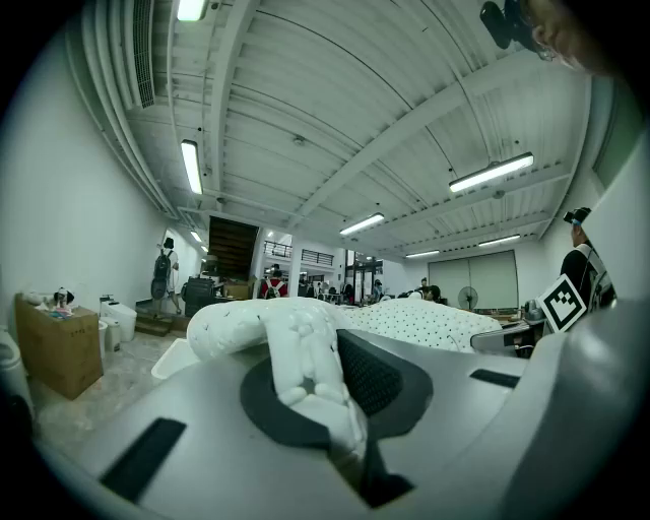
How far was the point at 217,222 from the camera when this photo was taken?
11.361ft

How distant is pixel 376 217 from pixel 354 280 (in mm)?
2606

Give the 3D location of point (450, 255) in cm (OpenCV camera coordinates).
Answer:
(432.8, -10.7, 461.3)

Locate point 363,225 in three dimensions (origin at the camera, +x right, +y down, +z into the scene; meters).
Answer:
(0.709, -0.659, 3.032)

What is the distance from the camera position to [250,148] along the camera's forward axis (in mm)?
1639

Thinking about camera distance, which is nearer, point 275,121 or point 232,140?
point 275,121

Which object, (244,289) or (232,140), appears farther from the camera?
(244,289)

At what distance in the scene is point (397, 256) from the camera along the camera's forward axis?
4959 millimetres

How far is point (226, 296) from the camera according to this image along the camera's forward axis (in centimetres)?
285.1

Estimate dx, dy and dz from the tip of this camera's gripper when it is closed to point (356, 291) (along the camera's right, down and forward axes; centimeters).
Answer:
(94.8, 105.8, 485.7)

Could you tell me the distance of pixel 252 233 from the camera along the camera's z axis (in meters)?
3.985

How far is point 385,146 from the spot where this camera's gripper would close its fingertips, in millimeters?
1896

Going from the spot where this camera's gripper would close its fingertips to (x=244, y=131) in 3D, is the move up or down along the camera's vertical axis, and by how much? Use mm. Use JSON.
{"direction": "up", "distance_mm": 1549}

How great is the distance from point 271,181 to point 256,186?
0.359 meters

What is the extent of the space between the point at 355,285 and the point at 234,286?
3.564 meters

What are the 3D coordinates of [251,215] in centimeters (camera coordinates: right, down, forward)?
(-186.7, -104.1, 345.4)

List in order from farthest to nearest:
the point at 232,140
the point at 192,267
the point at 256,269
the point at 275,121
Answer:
the point at 192,267, the point at 256,269, the point at 232,140, the point at 275,121

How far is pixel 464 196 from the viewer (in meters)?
2.058

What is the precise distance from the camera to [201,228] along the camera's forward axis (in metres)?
3.735

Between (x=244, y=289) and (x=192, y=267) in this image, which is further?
(x=192, y=267)

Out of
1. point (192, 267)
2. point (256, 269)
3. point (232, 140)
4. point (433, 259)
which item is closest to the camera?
point (232, 140)

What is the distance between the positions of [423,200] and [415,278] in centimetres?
333.4

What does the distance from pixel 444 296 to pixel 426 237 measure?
2672 millimetres

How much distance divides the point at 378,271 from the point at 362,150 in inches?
151.95

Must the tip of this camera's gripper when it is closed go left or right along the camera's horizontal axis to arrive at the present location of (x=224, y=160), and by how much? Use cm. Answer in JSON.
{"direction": "left", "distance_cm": 152.6}

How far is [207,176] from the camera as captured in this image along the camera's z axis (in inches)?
80.33

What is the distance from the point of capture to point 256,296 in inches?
132.67
